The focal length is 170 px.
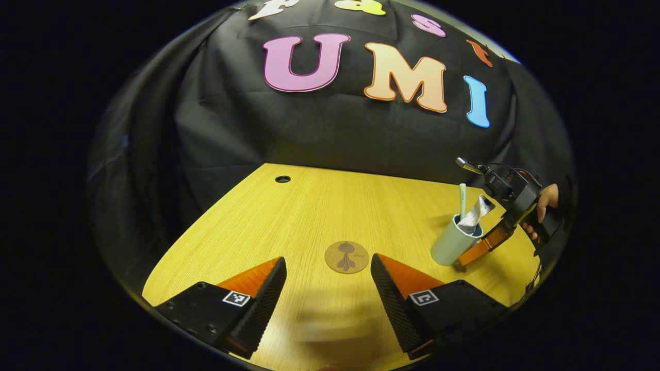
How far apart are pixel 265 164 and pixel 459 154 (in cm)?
84.3

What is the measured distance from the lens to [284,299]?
0.187 m

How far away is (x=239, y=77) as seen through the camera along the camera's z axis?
16.34 inches

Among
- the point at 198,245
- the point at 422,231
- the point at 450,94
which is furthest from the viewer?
the point at 450,94

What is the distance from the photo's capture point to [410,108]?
18.54 inches

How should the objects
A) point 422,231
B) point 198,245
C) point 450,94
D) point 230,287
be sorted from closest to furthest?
point 230,287
point 198,245
point 422,231
point 450,94

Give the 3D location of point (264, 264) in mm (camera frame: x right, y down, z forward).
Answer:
(-54, 72, 117)

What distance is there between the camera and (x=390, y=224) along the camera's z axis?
0.378 metres

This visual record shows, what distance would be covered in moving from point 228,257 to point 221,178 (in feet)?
1.770

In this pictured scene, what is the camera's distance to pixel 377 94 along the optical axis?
45.6 centimetres

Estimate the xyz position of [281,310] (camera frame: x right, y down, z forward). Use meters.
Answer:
(-0.068, 0.199, 0.168)

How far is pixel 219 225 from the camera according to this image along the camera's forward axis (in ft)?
1.021

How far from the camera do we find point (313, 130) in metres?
0.564

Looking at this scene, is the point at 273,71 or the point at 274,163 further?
the point at 274,163

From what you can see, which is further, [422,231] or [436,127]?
[436,127]

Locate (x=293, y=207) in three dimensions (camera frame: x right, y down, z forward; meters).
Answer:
(-0.091, 0.053, 0.417)

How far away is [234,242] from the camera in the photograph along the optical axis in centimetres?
28.0

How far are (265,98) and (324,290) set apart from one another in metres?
0.660

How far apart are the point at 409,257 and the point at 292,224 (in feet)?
0.861

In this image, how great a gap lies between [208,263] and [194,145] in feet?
1.988

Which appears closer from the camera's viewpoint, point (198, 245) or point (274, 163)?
point (198, 245)

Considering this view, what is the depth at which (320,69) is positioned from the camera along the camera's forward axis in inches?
16.27

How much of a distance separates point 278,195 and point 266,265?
0.362 metres
